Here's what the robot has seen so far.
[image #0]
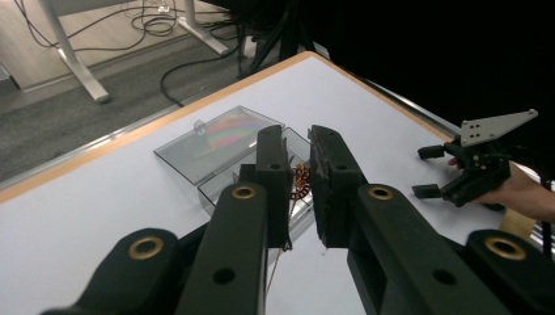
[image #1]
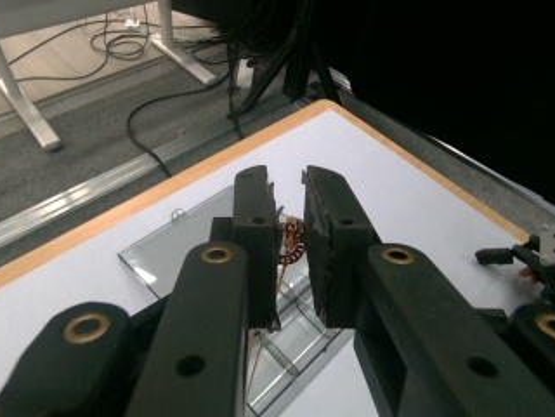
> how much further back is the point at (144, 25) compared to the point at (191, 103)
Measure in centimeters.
39 centimetres
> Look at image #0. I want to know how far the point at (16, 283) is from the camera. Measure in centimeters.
32 centimetres
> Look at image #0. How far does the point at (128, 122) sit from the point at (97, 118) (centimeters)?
15 centimetres
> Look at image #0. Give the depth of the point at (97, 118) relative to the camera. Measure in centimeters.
133 centimetres
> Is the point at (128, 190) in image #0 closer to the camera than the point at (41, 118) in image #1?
Yep
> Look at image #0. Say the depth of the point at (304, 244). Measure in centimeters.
39 centimetres
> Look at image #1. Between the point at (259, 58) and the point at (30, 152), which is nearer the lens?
The point at (30, 152)
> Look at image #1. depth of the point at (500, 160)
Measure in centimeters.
133 centimetres
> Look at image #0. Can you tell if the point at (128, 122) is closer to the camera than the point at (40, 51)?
Yep
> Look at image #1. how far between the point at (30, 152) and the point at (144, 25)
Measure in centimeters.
109 centimetres
